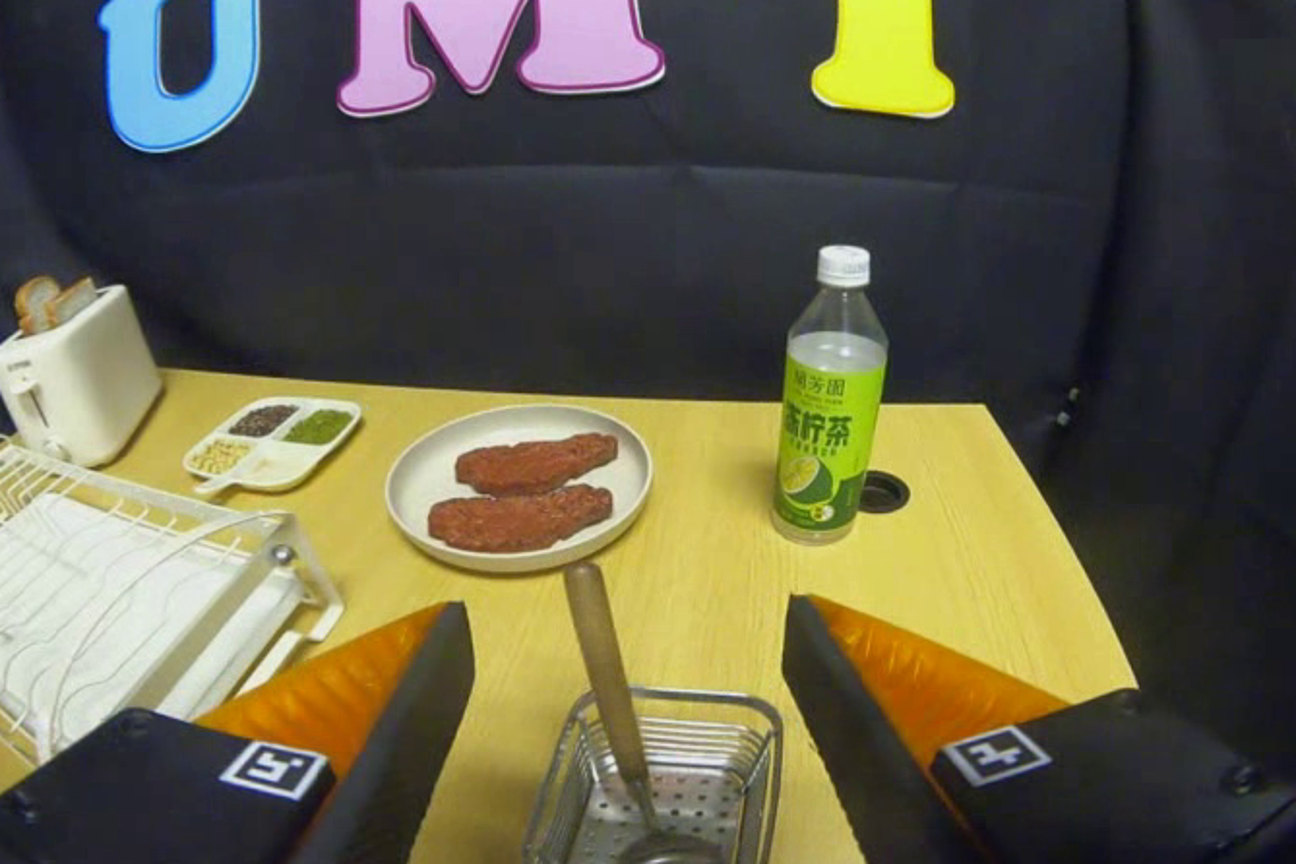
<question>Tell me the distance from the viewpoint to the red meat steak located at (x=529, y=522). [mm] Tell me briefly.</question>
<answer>405 mm.</answer>
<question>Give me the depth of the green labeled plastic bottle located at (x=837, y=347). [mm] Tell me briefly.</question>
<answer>The camera is 334 mm from the green labeled plastic bottle located at (x=837, y=347).</answer>
